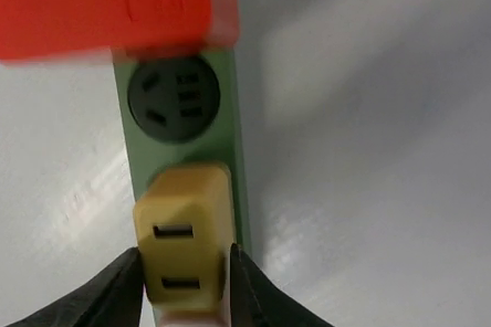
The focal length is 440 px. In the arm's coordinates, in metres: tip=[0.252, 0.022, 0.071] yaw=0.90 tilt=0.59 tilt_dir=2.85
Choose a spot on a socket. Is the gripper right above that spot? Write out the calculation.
Socket: at (174, 92)
Going straight down, the gripper lands at: (185, 260)
Offset right in the picture ≈ -0.014 m
Offset up in the picture ≈ 0.054 m
Picture right, in the arm's axes = (cos(yaw), sin(yaw)) = (cos(0.90), sin(0.90)) = (0.622, 0.783)
Picture up, in the arm's axes = (-sin(yaw), cos(yaw)) = (-0.783, 0.622)
Move = offset right × picture right + offset up × picture up = -0.014 × (0.622, 0.783) + 0.054 × (-0.783, 0.622) = (-0.051, 0.023) m
New position = tip + move = (0.252, 0.022) + (-0.051, 0.023) = (0.201, 0.045) m
Distance to move = √((-0.051)² + 0.023²) = 0.056 m
Lined up (within 0.02 m)? 0.056 ≥ 0.02, so no
